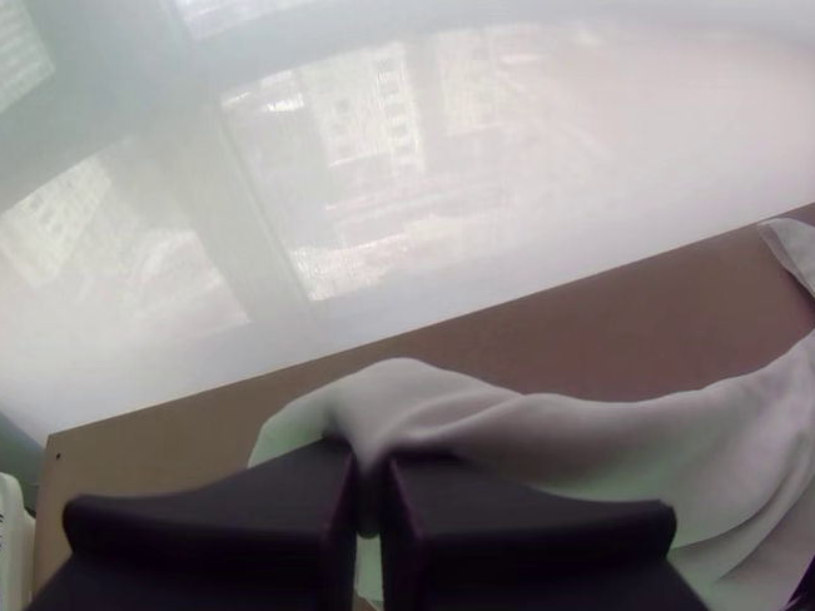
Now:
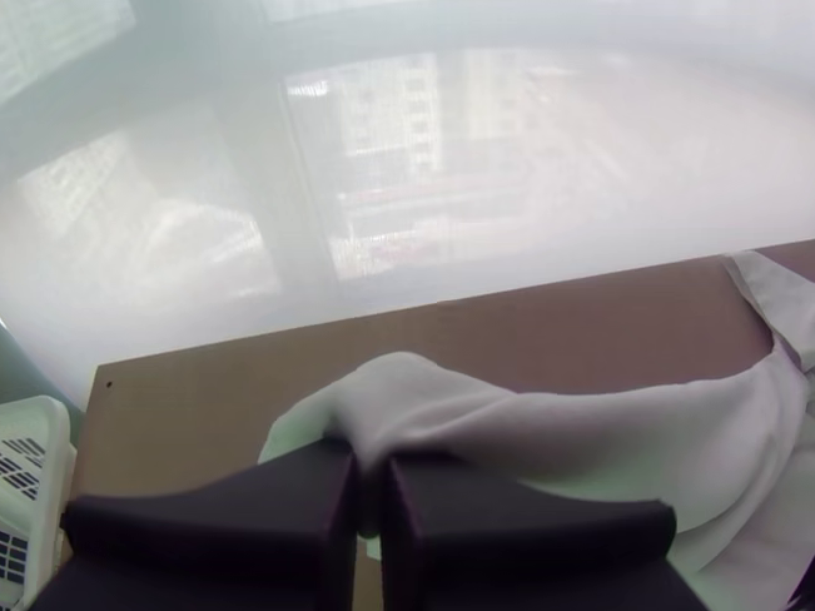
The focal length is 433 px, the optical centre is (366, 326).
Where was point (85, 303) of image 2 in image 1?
[50, 359]
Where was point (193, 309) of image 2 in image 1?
[157, 355]
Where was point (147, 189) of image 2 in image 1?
[85, 238]
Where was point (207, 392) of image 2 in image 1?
[146, 463]
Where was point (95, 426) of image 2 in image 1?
[50, 496]
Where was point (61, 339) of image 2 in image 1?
[35, 397]
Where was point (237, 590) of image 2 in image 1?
on the gripper
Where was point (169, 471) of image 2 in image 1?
hidden
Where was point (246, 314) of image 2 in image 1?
[211, 355]
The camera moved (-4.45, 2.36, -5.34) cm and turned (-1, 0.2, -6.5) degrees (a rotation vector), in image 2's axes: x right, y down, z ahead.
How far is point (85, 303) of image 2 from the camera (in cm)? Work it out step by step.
Match in image 1: (50, 359)
Lens distortion: too large to triangulate
Depth ≈ 60.2 cm
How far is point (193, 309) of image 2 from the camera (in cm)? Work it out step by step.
Match in image 1: (157, 355)
Lens distortion: too large to triangulate
Depth ≈ 64.6 cm
